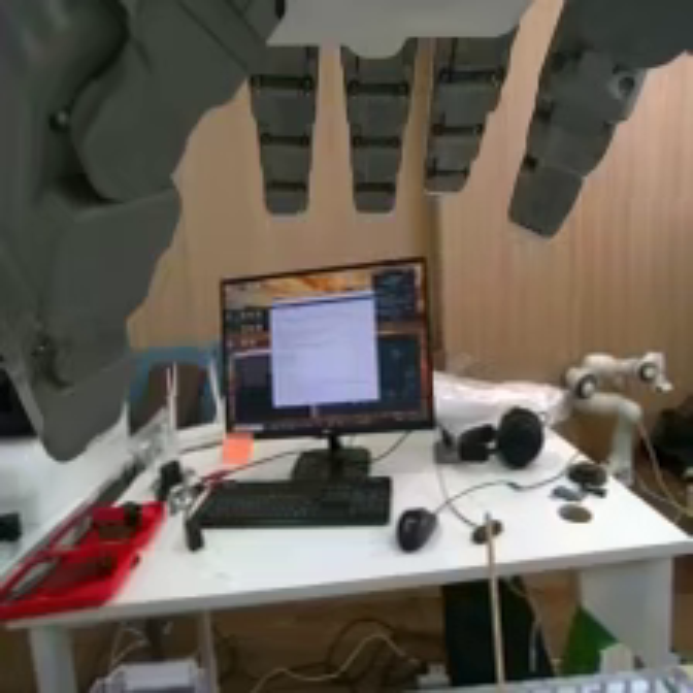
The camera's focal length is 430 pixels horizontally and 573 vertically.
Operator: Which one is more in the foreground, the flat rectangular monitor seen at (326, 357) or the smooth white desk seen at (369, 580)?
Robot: the smooth white desk
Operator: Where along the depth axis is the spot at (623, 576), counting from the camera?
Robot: 2.5 ft
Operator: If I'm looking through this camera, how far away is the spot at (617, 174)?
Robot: 8.2 ft
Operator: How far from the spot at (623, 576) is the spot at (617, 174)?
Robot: 7.6 ft
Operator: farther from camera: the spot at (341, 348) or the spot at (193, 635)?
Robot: the spot at (193, 635)
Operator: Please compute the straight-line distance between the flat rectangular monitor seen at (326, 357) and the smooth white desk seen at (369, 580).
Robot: 1.6 ft
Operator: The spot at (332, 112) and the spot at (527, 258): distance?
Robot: 4.4 ft
